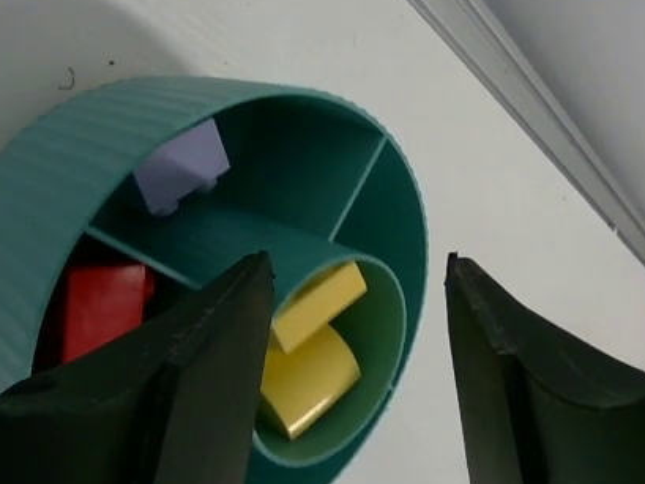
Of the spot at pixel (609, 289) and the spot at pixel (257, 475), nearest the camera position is the spot at pixel (257, 475).
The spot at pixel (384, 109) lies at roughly 343 mm from the camera.
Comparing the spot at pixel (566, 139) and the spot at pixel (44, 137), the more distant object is the spot at pixel (566, 139).
